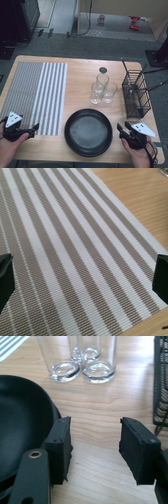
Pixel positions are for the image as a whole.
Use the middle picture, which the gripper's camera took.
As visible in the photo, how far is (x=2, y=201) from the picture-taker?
0.199m

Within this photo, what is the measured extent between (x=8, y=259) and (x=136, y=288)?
0.128m

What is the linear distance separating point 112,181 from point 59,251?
0.178 meters

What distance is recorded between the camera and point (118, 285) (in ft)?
0.522

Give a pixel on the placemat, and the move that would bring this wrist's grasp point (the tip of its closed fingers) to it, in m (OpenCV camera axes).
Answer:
(37, 238), offset (-0.054, -0.023, 0.060)

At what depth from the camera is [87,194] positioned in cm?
23.8

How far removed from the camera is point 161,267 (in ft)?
0.284

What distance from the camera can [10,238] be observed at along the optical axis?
168mm

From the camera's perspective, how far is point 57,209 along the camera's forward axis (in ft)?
0.682

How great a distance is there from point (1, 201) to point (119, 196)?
0.583ft

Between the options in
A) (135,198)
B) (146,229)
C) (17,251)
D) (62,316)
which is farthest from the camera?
(135,198)

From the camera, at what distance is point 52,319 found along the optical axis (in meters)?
0.129

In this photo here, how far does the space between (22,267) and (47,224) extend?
66mm

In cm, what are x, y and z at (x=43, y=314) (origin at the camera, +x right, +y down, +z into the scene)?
(-3.6, 5.4, 13.0)

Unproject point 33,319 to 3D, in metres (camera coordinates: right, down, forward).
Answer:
(-0.043, 0.058, 0.126)

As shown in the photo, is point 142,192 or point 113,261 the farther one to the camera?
point 142,192

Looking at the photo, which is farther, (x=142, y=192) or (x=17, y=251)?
(x=142, y=192)

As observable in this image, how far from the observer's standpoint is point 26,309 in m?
0.129
